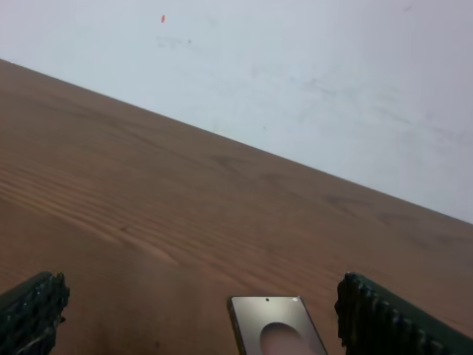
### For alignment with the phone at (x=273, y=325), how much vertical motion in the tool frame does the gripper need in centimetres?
down 16.7

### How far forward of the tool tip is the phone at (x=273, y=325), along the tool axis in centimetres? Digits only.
12.3

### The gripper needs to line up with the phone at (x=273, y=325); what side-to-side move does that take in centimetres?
right 6.2

